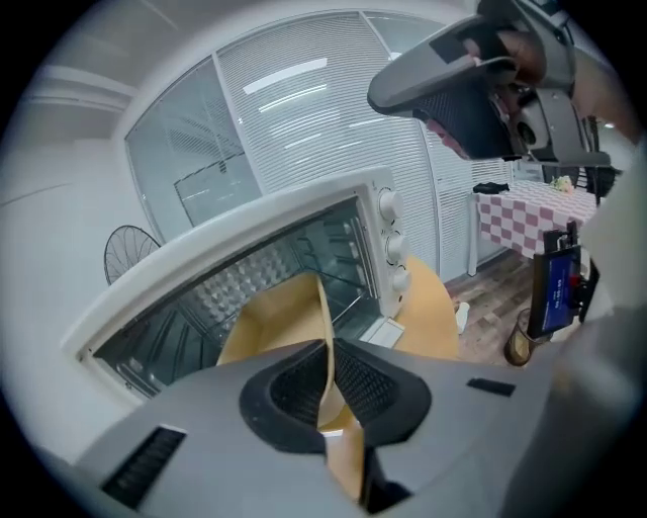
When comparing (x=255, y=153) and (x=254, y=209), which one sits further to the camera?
(x=255, y=153)

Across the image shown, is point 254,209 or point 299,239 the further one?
point 299,239

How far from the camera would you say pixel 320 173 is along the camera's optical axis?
31.60 inches

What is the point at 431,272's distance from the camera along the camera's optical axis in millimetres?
360

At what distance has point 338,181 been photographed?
0.454 feet

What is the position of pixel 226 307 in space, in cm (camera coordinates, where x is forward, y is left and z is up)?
(30.3, 22.4, -10.9)

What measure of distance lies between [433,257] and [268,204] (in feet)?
4.319

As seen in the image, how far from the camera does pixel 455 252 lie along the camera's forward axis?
41.10 inches

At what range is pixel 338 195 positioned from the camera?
5.74 inches

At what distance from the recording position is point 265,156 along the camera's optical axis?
73.8 centimetres

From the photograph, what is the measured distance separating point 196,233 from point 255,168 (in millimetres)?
905

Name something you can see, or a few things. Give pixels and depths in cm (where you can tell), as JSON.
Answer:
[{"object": "container", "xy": [270, 322]}, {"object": "open microwave", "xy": [393, 266], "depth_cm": 22.3}]

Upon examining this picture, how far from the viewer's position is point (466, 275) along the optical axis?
108.8 centimetres

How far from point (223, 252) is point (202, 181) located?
3.713ft

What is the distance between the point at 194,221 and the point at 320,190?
48.46 inches

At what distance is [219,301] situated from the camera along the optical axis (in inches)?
11.49

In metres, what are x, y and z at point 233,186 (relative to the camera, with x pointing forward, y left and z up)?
(0.817, 0.580, 0.457)

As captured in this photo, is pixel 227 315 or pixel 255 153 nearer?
pixel 227 315
